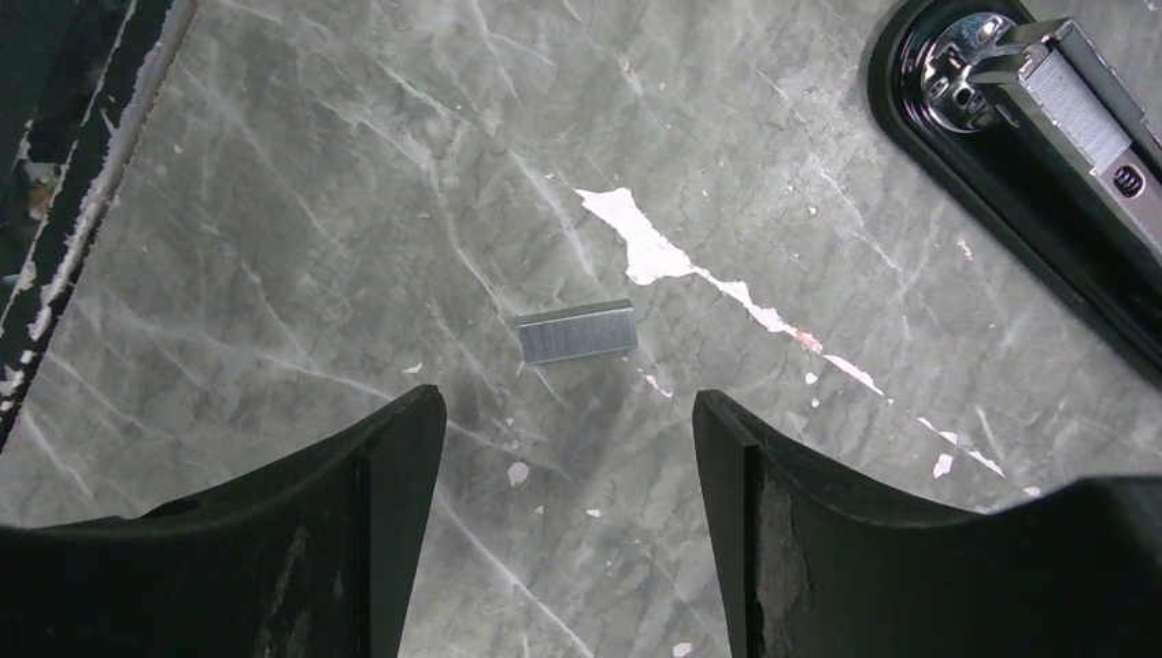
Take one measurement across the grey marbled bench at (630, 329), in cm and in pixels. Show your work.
Physical size ≈ 30.7 cm
Edges: (56, 329), (1087, 329)
Size in pixels = 1087 - 56 = 1031 px
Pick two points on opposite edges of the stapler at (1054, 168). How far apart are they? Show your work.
Physical size ≈ 4.8 cm
Edges: (993, 234), (1127, 92)
Size in pixels = sqrt((1127 - 993)^2 + (234 - 92)^2) = 195 px
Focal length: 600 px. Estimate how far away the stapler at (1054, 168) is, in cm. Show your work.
Depth = focal length * physical size / size in pixels = 600 * 4.8 / 195 = 14.8 cm
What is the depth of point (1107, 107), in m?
0.13
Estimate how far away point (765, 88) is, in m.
0.16
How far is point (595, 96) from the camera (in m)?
0.16
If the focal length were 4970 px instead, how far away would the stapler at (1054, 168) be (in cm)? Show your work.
Depth = focal length * physical size / size in pixels = 4970 * 4.8 / 195 = 122.3 cm
